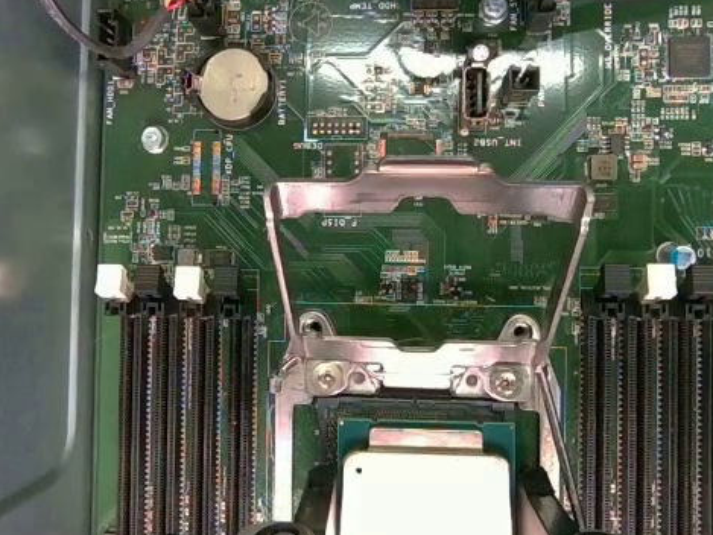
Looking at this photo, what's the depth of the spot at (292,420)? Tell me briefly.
It's roughly 16.4 cm from the lens.
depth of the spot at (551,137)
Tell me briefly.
Somewhere near 16.0 cm.
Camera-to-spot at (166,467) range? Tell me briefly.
The spot at (166,467) sits about 16.6 cm away.
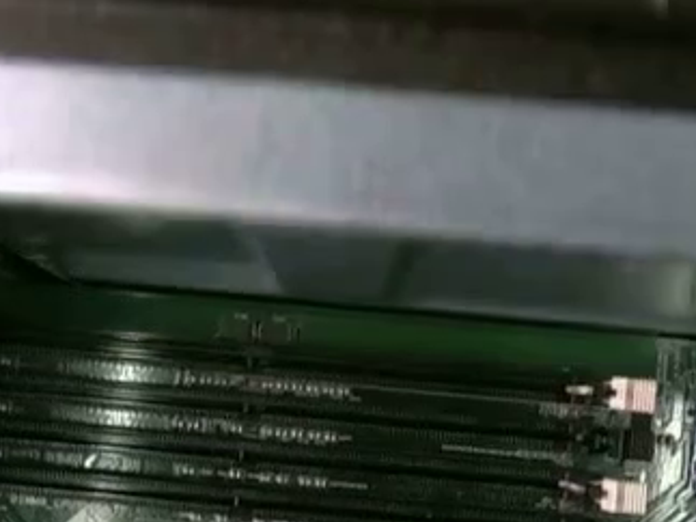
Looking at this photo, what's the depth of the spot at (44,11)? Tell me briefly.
It's roughly 4.2 cm from the lens.
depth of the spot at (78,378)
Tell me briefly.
Somewhere near 18.6 cm.
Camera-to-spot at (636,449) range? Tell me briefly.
The spot at (636,449) sits about 16.9 cm away.
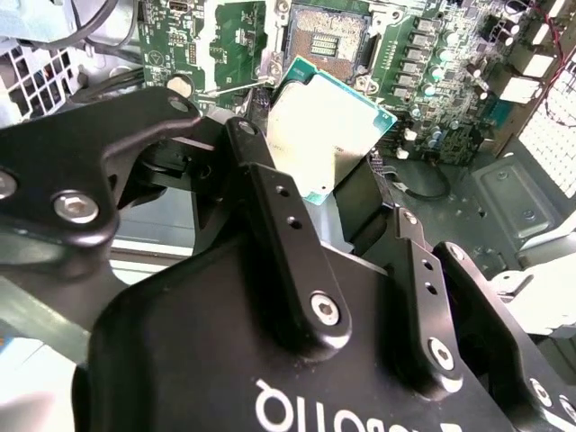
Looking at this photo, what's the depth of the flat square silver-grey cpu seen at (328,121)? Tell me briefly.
It's roughly 14.1 cm from the lens.
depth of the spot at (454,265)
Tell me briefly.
Somewhere near 12.0 cm.
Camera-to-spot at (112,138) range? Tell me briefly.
The spot at (112,138) sits about 8.1 cm away.
